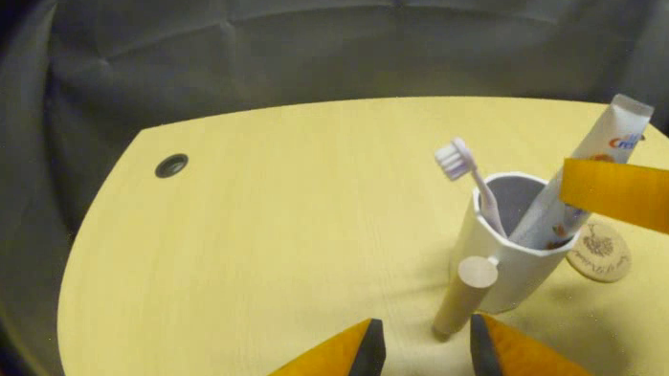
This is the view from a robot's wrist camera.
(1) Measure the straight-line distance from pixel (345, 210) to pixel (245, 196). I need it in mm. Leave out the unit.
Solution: 153
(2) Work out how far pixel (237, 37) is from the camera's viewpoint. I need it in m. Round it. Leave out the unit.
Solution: 0.58
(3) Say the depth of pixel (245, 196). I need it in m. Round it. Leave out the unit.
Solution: 0.44
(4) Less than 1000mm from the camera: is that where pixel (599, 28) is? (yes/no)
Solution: yes
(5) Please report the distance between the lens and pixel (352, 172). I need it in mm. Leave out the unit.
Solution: 465
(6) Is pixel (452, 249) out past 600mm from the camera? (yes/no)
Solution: no
